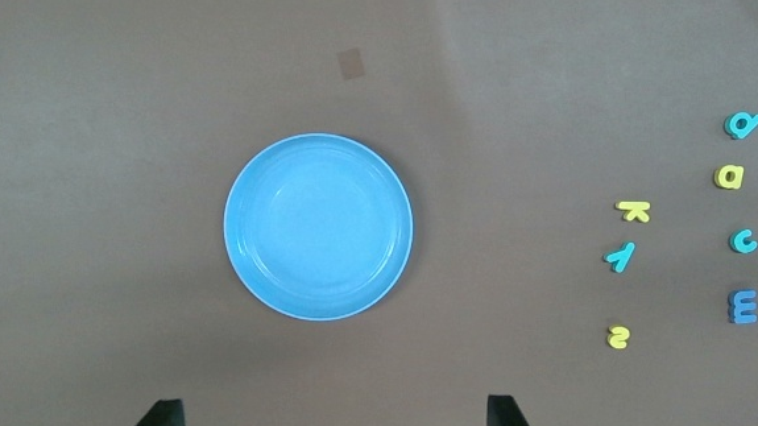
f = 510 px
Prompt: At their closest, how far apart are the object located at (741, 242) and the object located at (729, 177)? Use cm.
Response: 4.5

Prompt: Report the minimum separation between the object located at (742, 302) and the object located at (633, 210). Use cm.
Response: 12.4

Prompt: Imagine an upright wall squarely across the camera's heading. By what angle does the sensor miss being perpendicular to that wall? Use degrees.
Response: 7

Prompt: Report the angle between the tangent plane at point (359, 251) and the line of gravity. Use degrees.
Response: 87

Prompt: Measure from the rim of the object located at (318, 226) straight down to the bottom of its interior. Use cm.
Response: 1.8

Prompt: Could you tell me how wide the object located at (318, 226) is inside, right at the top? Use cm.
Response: 18.6

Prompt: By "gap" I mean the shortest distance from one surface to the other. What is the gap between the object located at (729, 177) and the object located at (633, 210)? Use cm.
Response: 7.1

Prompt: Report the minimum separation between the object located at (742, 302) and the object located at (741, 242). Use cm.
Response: 4.1

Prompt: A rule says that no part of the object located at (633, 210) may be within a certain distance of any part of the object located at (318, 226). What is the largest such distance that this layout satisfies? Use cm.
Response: 22.0

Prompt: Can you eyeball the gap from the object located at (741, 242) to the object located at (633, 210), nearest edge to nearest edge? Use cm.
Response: 9.0

